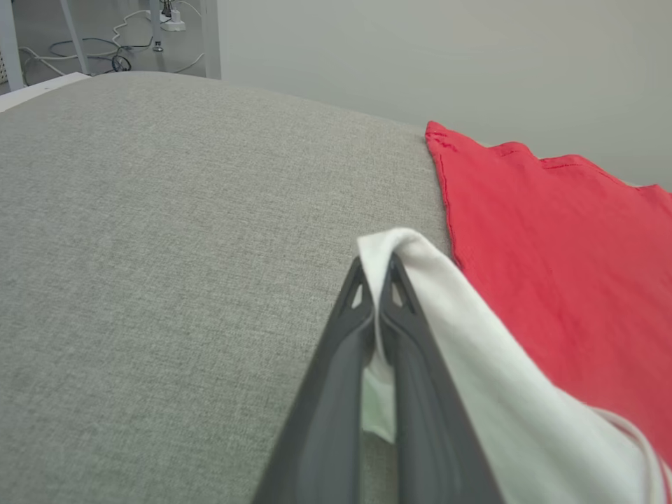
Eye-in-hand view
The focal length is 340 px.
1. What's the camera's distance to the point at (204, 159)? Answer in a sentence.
It's 0.251 m away.
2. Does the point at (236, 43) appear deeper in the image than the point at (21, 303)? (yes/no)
yes
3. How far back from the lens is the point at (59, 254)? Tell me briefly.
Estimated at 0.181 m.
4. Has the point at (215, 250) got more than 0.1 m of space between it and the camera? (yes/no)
yes
